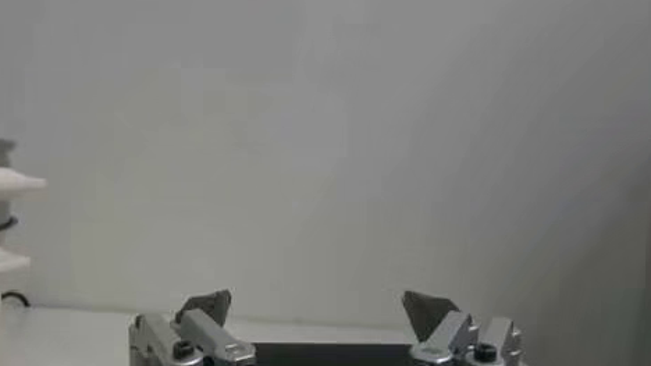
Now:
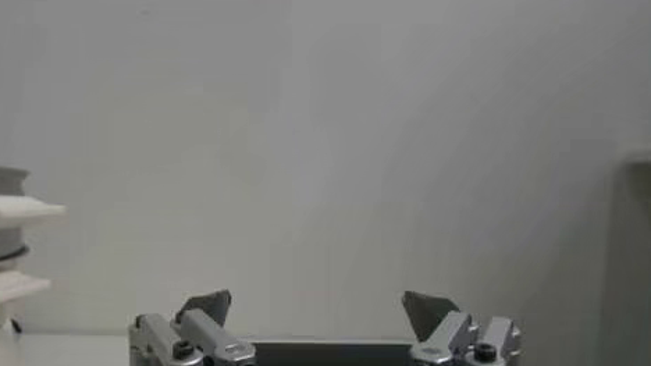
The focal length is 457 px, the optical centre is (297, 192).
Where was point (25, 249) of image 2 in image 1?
[11, 224]
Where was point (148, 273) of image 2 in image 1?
[155, 249]
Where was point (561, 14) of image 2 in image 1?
out of view
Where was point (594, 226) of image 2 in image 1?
[637, 212]
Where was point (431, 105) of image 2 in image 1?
[458, 76]
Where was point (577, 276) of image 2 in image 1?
[615, 266]
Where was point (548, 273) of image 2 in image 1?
[582, 262]
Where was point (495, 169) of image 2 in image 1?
[527, 147]
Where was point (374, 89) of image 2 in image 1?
[396, 59]
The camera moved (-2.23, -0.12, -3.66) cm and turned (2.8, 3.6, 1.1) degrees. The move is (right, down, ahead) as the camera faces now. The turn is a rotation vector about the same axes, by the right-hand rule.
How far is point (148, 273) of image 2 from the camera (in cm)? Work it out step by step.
In image 1: (155, 249)
Lens distortion: small
Without the rotation = (155, 249) rotated by (-2.8, -3.6, -1.1) degrees = (123, 276)
Parallax in x = 123 − 148 = -25 px
Pixels from centre = 123 − 297 = -174 px
Depth = (focal length × move right − pixels from centre × move ahead) / parallax = (457 × (-2.23) − (-174) × (-3.66)) / (-25) = (-1019.11 − 636.84) / (-25) = -1655.95 / (-25) = 66.2 cm
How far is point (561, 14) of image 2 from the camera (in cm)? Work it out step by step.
In image 1: out of view, so can't triangulate
Depth ≈ 67.2 cm
